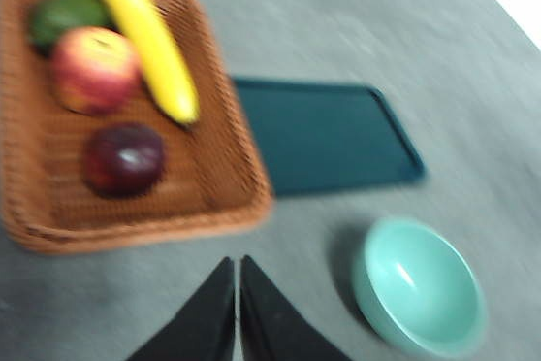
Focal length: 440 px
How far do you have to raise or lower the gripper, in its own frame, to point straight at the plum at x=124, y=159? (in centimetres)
down 3.9 centimetres
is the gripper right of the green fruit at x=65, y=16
yes
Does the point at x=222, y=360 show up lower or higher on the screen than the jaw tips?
lower
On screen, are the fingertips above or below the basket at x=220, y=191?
below
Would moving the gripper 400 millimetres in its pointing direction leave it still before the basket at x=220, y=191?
no
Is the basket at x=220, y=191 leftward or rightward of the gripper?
left
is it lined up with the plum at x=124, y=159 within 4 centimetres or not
no
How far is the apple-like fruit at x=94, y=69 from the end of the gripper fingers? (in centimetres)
roughly 27.8 centimetres
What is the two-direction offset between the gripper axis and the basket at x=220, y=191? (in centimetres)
left 1.7 centimetres, down 8.9 centimetres
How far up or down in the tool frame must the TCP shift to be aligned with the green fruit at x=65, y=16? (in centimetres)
up 5.6 centimetres
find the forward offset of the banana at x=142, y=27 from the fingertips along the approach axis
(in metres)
roughly 0.323 metres
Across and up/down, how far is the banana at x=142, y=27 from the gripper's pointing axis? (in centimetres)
left 9.0 centimetres, up 4.6 centimetres
